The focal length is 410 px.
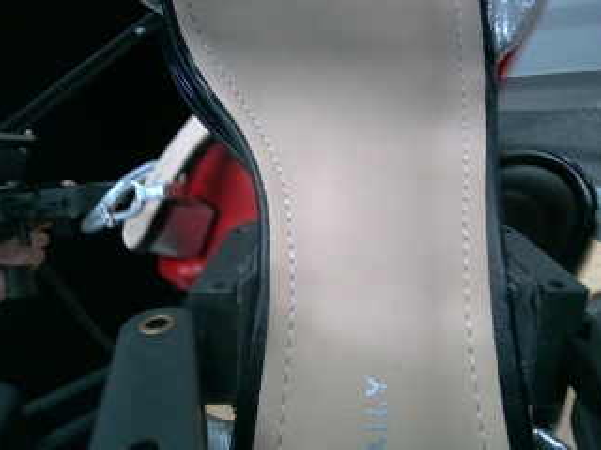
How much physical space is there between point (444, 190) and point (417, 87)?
0.023 metres

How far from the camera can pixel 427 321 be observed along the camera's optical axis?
7.1 centimetres

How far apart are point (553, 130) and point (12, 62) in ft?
5.725

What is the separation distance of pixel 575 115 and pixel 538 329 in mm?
1778

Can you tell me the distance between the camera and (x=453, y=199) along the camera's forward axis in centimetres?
7.9

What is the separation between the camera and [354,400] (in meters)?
0.067

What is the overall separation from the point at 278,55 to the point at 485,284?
6.2 cm

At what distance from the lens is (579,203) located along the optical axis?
11.61 inches

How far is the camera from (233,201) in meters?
0.325

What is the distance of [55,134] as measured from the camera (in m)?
1.178

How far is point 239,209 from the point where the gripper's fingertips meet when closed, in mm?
223

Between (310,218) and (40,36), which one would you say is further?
(40,36)

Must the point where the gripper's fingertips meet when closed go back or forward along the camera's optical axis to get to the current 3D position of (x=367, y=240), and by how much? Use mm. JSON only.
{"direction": "back", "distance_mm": 32}

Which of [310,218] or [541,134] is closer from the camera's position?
[310,218]

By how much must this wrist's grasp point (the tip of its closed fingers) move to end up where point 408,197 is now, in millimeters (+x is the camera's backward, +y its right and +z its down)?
(30, 4, -12)

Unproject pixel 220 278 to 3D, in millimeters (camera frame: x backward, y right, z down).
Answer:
(-72, -14, 9)

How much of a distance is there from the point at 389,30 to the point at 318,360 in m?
0.067

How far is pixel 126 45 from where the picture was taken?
1219 millimetres

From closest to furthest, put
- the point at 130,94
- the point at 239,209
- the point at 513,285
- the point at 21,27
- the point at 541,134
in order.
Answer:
the point at 513,285 → the point at 239,209 → the point at 21,27 → the point at 130,94 → the point at 541,134

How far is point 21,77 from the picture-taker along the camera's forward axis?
3.716 ft

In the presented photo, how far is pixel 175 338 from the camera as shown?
6.3cm

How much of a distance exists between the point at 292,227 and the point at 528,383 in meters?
0.051

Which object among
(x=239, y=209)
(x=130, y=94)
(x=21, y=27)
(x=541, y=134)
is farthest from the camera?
(x=541, y=134)

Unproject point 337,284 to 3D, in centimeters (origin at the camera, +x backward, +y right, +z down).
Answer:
(-7.6, 0.7, 1.1)

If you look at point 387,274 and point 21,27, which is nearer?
point 387,274

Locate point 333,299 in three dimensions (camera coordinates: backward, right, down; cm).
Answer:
(-7.5, 0.6, 1.4)

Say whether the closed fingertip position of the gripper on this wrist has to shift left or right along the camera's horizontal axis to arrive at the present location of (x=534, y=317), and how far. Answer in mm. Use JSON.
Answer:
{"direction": "right", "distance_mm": 21}
